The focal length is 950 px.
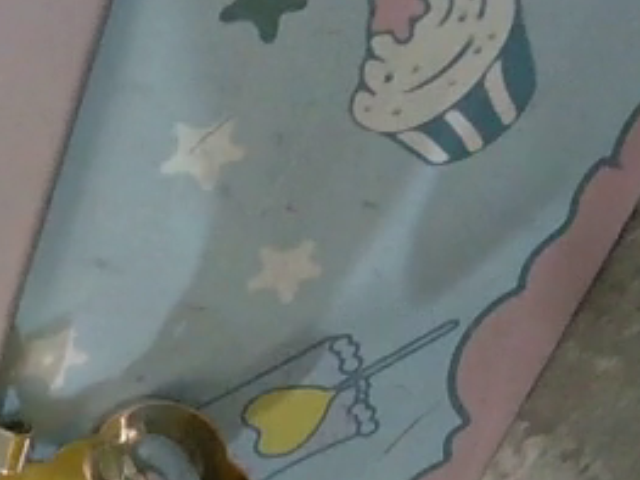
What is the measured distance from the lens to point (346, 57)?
8.2cm

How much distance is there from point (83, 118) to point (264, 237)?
21mm

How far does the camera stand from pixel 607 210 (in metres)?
0.099

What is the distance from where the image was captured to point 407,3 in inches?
3.23

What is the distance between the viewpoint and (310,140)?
85mm

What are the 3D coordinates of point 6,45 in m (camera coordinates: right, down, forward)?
(-0.024, -0.015, 0.070)

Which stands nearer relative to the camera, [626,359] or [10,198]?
[10,198]

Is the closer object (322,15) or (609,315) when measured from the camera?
(322,15)

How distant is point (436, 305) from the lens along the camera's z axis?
9.7 cm

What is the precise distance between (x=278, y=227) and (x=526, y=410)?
3.9cm

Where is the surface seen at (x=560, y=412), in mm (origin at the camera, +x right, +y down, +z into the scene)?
(25, 18, 104)

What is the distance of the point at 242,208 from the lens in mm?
85

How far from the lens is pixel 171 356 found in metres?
0.089

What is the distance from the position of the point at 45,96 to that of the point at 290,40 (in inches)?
0.82

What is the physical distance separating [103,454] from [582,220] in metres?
0.052

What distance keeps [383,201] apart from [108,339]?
0.028m

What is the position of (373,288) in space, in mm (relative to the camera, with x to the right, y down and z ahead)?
(5, 5, 94)

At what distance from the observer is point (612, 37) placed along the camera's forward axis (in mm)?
89

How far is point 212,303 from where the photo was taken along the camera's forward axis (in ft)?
0.290

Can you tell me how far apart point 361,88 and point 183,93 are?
16 millimetres

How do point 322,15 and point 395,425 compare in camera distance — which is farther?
point 395,425
